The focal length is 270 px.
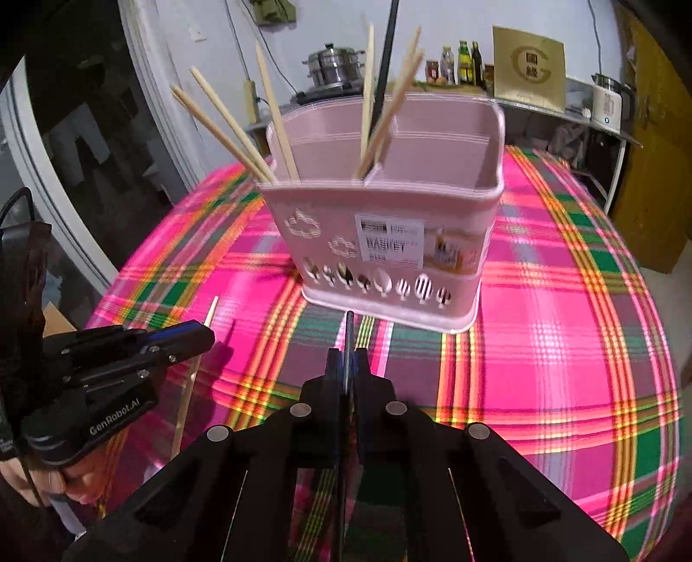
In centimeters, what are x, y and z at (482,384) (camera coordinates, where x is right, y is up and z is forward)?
(8.8, -6.0, 14.6)

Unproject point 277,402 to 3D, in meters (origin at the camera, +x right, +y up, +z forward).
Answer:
(-0.046, -0.077, 0.167)

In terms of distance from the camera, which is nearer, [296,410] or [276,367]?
[296,410]

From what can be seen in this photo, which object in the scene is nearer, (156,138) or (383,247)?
(383,247)

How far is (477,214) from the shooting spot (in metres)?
0.107

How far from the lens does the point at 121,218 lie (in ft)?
6.846

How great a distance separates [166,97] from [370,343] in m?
1.213

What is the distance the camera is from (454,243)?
125 mm

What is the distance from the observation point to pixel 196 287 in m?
0.269

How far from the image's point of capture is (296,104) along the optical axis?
1.125 metres

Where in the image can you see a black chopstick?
(348, 333)

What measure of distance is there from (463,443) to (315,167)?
7.03 inches

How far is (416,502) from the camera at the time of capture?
45mm

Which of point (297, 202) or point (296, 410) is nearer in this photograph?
point (296, 410)

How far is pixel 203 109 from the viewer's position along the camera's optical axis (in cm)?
80.5

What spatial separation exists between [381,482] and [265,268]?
21.8 centimetres

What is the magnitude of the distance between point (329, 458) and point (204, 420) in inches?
6.00

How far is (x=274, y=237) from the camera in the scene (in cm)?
29.8
